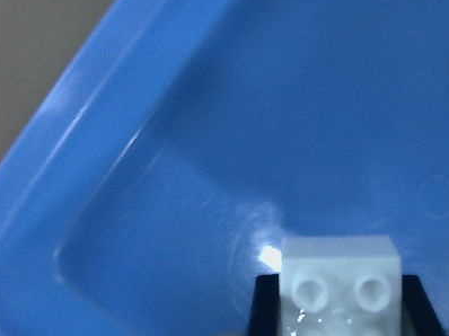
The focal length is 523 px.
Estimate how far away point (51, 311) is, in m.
0.188
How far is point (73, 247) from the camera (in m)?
0.205
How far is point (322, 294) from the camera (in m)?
0.132
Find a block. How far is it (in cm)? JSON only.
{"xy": [341, 319], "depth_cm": 12.9}
